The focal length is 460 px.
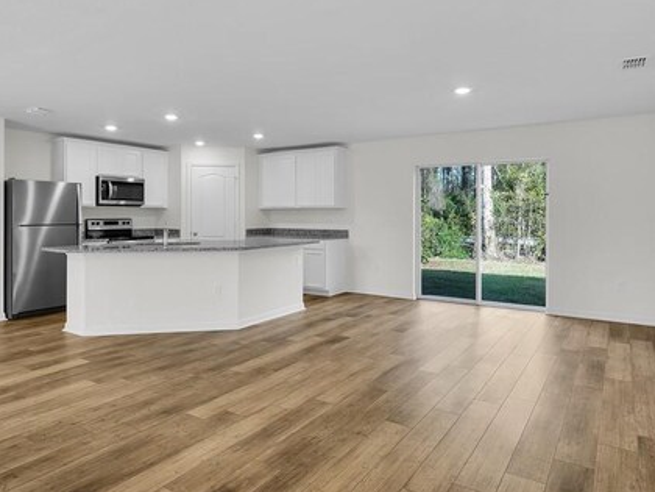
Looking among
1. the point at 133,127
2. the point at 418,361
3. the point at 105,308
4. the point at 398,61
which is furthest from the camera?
the point at 133,127

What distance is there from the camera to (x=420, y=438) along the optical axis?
8.70 feet

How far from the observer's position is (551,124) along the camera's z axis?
5689 millimetres

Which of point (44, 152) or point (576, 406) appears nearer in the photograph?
point (576, 406)

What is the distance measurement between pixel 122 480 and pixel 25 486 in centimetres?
42

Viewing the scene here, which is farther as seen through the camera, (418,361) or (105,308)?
(105,308)

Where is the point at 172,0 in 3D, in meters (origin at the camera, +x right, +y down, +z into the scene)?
(-0.84, -1.32, 2.35)

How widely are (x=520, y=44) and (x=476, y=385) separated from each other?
2393 millimetres

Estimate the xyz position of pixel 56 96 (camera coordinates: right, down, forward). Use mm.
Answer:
(-2595, -1437, 4213)

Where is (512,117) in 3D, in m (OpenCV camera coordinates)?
(2.13, -1.49, 5.30)

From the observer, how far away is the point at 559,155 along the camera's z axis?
18.7 feet

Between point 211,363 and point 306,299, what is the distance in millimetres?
3039

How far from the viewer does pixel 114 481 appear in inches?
85.5

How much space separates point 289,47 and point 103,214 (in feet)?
16.5

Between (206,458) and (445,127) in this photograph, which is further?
(445,127)

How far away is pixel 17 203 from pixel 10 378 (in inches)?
109

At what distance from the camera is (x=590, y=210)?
220 inches

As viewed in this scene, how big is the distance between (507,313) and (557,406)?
2.86 meters

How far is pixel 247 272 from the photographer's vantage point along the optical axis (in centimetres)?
515

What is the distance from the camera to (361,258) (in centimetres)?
731

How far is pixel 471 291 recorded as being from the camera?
675 centimetres

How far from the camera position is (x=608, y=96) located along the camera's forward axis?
14.4 feet

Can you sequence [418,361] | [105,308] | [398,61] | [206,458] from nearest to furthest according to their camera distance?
[206,458] < [398,61] < [418,361] < [105,308]
